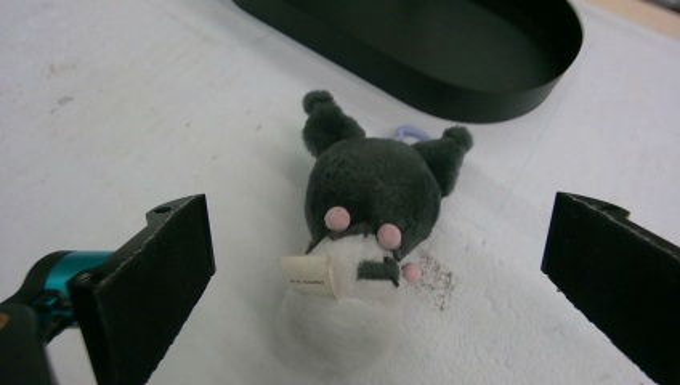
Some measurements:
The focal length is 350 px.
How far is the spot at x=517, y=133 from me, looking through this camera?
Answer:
~23 cm
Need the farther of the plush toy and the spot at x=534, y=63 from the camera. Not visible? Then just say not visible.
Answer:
the spot at x=534, y=63
